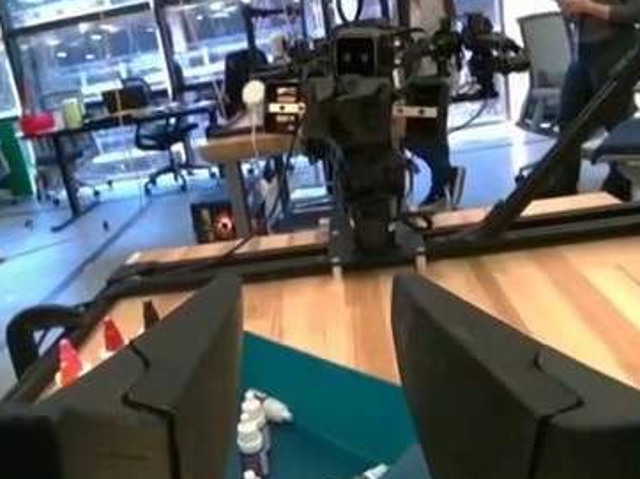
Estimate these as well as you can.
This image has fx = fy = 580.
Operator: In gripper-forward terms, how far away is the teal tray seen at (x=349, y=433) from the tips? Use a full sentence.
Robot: The axial distance from the jaws to the teal tray seen at (x=349, y=433) is 246 millimeters.
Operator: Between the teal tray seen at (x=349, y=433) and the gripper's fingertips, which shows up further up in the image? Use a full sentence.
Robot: In the image, the gripper's fingertips appear further up.
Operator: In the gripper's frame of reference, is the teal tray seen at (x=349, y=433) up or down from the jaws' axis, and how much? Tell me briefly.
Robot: You'd move 255 millimeters down.
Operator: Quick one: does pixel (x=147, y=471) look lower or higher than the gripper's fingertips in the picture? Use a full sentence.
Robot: In the picture, pixel (x=147, y=471) appears lower than the gripper's fingertips.
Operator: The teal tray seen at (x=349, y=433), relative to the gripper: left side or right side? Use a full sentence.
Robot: Compared with the jaws, the teal tray seen at (x=349, y=433) is off to the right.
